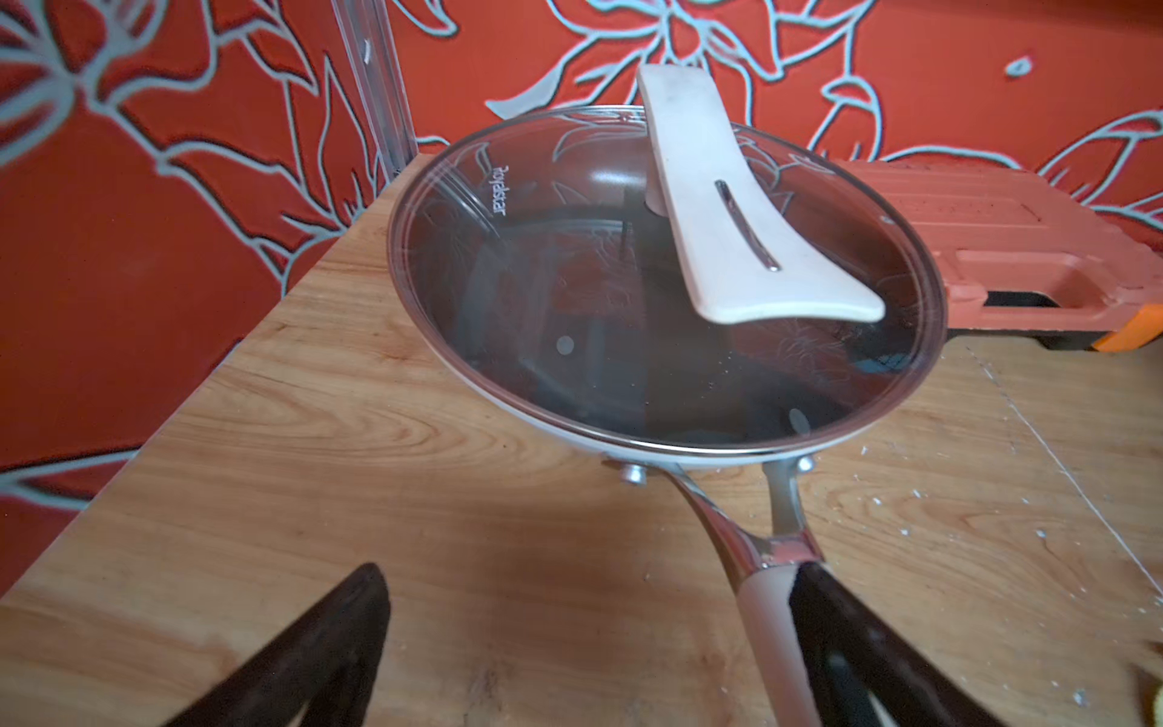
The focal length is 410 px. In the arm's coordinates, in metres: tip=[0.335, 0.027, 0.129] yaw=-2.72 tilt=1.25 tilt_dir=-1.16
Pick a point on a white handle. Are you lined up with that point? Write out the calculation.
White handle: at (764, 629)
Where the gripper would land if it went straight down: (576, 671)
Error right in the picture ≈ 0.053 m
Error up in the picture ≈ -0.002 m
Picture right, in the arm's axes = (cos(yaw), sin(yaw)) = (cos(-2.72), sin(-2.72)) = (-0.912, -0.409)
Picture up, in the arm's axes = (-sin(yaw), cos(yaw)) = (0.409, -0.912)
Move = error right × picture right + error up × picture up = 0.053 × (-0.912, -0.409) + (-0.002) × (0.409, -0.912) = (-0.049, -0.020) m
New position = tip + move = (0.335, 0.027) + (-0.049, -0.020) = (0.286, 0.007) m
Distance to move = √((-0.049)² + (-0.020)²) = 0.053 m
Lined up (within 0.02 m)? 0.053 ≥ 0.02, so no
